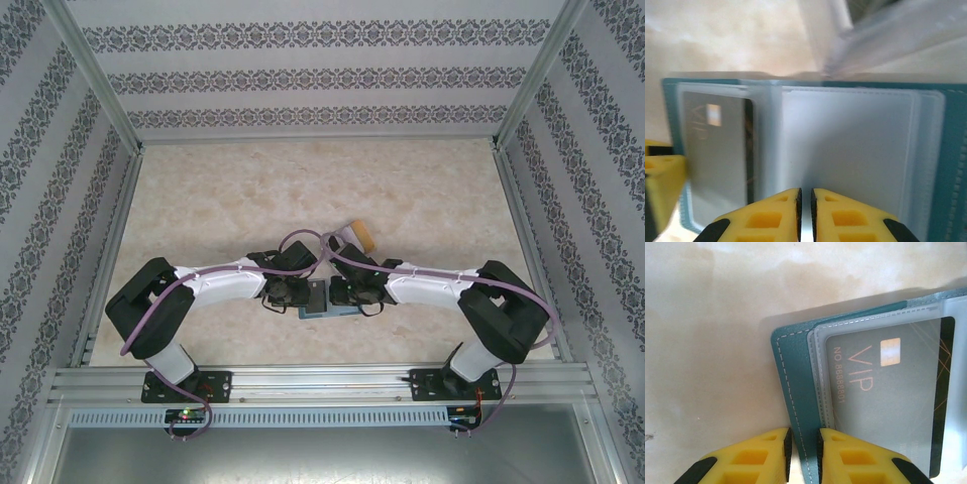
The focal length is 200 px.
(1) In the left-right direction, how far is the grey credit card at 887,393 from the fingers?
Solution: 3.7cm right
(2) Measure how far the card holder at 795,393 sits above or below the gripper's centerline in the wrist view.
Solution: 2.4cm up
(3) What's the left-right separation from the fingertips to the card holder at 795,393?
Solution: 0.4cm left
(4) How far is it, along the gripper's heading, from the fingertips to the grey credit card at 887,393?
Solution: 0.5cm
